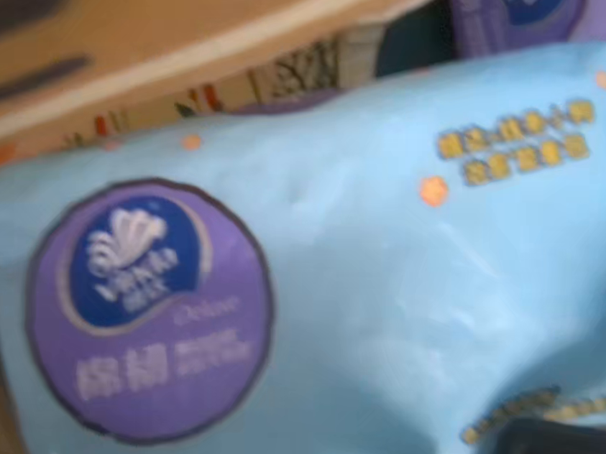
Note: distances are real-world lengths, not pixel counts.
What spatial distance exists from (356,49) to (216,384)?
0.321 feet

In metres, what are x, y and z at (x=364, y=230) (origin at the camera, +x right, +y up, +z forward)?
(0.011, 0.000, 0.098)

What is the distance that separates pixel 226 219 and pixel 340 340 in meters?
0.031

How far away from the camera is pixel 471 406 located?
10.9cm

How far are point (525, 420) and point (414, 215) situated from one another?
4.6 cm

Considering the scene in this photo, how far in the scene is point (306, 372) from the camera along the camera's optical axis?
0.097m

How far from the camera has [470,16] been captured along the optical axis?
0.148 metres

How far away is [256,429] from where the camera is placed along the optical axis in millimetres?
95

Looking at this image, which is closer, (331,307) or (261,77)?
(331,307)

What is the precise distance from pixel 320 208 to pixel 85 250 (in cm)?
4.5

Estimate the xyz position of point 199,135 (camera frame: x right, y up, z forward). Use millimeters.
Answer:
(-20, 16, 88)

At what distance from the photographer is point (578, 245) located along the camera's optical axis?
114 millimetres

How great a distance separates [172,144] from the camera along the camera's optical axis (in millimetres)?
87

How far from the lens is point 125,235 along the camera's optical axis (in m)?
0.083

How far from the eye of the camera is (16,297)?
0.077 meters

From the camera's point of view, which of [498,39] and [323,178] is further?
[498,39]

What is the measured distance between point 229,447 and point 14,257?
0.171ft

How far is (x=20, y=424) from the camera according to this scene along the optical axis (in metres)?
0.080

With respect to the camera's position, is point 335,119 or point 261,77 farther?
point 261,77

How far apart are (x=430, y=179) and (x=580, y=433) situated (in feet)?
0.177

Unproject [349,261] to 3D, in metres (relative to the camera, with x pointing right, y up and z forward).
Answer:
(0.008, -0.006, 0.098)
